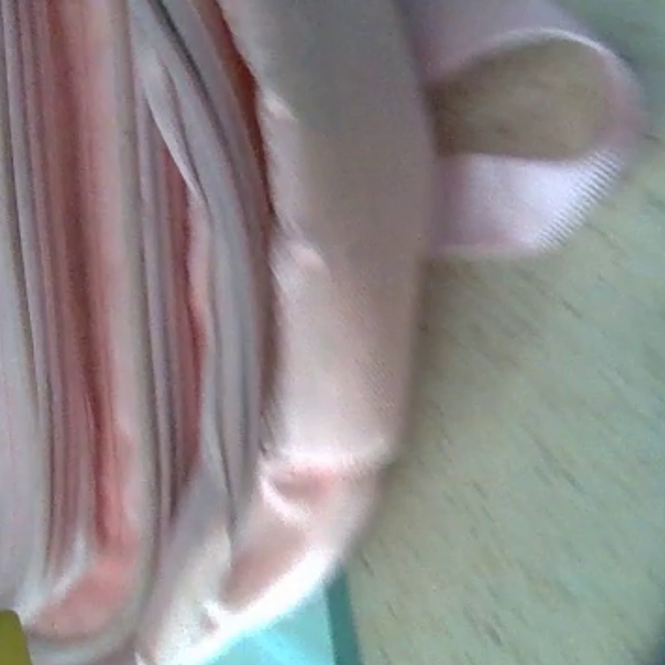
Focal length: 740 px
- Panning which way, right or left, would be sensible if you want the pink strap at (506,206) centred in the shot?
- Right.
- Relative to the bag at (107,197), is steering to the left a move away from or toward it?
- Toward.
